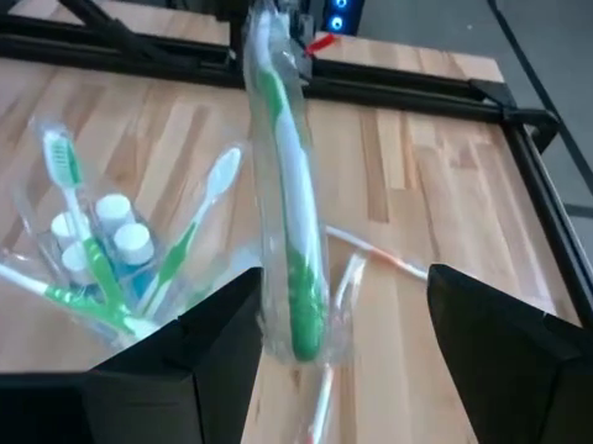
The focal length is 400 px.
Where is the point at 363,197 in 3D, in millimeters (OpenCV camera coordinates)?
(76, -27, 449)

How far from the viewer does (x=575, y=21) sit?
2.89 metres

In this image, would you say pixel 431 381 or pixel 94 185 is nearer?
pixel 431 381

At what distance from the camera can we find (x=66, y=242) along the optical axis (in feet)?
0.89

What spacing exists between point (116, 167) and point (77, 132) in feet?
0.24

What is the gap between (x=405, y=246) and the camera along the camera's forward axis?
0.41 m

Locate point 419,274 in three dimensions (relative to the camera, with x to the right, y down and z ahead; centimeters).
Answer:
(12.1, 5.1, 39.0)

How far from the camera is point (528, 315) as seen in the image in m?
0.08

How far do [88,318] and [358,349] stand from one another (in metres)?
0.21

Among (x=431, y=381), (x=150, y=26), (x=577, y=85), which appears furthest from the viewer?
(x=577, y=85)

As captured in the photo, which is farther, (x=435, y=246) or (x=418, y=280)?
(x=435, y=246)

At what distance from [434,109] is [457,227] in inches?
7.98

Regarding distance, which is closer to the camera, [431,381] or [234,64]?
[431,381]

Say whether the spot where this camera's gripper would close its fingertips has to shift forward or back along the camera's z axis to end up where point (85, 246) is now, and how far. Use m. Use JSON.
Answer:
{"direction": "forward", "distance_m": 0.140}

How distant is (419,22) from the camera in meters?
2.59

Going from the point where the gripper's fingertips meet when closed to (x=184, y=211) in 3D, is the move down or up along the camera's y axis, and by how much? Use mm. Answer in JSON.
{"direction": "up", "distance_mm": 28}

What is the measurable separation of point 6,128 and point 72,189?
0.31 m

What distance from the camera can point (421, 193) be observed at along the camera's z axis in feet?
1.52

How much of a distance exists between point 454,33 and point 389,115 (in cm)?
243.5

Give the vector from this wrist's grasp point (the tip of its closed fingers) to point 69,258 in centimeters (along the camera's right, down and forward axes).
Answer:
(-15.9, 0.5, 15.2)

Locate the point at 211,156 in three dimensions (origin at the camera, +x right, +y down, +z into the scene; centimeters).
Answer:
(-9.6, -7.5, 46.3)

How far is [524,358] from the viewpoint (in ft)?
0.22

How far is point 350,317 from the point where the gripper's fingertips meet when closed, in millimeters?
260

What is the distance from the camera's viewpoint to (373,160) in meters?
0.49

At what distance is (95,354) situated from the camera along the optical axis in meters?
0.32

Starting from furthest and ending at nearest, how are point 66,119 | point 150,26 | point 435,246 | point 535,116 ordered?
point 150,26, point 535,116, point 66,119, point 435,246

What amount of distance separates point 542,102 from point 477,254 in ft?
7.28
